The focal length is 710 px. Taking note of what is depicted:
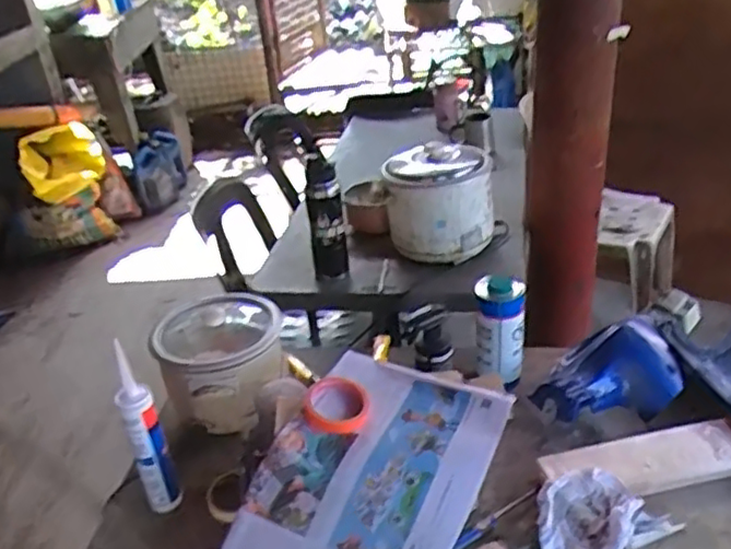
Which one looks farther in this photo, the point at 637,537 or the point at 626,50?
the point at 626,50

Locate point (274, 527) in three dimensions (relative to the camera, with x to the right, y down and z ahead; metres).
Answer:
(-0.118, 0.328, 0.922)

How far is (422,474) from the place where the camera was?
923 mm

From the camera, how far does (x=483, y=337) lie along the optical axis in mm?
1256

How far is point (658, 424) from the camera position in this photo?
1.17 meters

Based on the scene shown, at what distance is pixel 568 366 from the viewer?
1.28 meters

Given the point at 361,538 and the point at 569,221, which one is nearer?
the point at 361,538

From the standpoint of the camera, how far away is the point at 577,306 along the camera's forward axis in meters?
1.65

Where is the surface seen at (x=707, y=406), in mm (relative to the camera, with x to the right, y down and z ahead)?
(571, 220, 1167)

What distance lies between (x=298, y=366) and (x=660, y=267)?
4.545 ft

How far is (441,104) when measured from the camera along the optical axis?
2.35 meters

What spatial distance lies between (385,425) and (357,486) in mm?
96

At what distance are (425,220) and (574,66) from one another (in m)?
0.45

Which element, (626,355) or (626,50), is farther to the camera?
(626,50)

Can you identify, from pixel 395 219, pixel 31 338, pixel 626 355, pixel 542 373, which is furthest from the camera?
pixel 31 338

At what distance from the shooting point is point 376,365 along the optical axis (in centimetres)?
108.3

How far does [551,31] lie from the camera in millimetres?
1432

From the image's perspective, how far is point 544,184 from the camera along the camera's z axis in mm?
1593

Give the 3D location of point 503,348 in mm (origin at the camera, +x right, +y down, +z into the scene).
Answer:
(241, 129, 1233)

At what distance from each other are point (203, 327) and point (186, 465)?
225 mm

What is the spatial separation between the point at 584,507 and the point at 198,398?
23.69 inches

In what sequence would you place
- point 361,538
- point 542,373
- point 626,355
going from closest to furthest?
point 361,538 → point 626,355 → point 542,373

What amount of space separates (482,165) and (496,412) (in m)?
0.68
